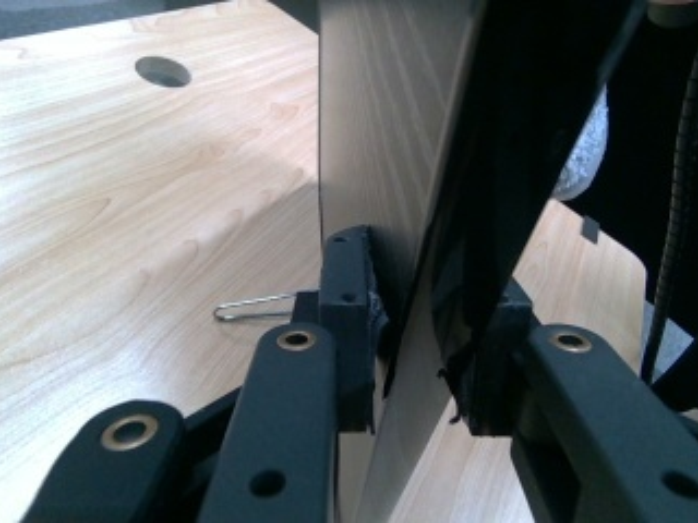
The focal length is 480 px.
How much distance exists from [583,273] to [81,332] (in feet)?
1.486

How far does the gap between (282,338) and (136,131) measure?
35.9 cm

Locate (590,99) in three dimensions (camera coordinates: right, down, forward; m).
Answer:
(0.026, -0.018, 0.051)

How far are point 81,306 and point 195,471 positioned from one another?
24.5cm

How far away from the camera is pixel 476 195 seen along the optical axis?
6.1cm

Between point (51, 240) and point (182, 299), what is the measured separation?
0.086 meters

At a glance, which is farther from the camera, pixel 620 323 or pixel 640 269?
pixel 640 269

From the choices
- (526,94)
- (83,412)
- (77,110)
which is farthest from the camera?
(77,110)

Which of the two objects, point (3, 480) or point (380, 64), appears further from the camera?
point (3, 480)

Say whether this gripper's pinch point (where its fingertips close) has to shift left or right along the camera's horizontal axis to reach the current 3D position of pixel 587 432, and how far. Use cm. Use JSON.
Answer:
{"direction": "right", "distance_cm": 1.8}

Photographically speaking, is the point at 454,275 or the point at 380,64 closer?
the point at 454,275

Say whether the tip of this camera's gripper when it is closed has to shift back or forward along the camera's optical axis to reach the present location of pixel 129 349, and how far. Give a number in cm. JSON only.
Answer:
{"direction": "forward", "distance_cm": 15.5}

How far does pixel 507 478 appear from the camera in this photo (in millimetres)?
303

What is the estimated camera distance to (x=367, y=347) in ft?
0.273

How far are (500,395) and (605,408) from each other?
26 mm

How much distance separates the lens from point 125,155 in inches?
14.11

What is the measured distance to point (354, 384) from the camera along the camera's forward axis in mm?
83

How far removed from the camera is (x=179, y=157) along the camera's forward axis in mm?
378

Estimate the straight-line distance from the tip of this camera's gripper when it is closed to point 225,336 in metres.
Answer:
0.207

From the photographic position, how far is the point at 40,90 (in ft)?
1.209

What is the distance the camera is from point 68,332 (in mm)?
260

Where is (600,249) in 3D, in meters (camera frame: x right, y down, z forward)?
(0.287, -0.014, 0.534)

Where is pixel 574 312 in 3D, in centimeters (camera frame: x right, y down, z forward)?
(21.3, 4.8, 44.2)

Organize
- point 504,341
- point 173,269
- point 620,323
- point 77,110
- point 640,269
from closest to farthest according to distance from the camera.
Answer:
point 504,341 → point 173,269 → point 77,110 → point 620,323 → point 640,269

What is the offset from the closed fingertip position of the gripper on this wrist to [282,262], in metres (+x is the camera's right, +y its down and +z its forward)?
(-0.060, -0.001, 0.237)

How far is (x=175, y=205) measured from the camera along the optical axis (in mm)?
344

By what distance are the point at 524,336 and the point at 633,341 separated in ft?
1.460
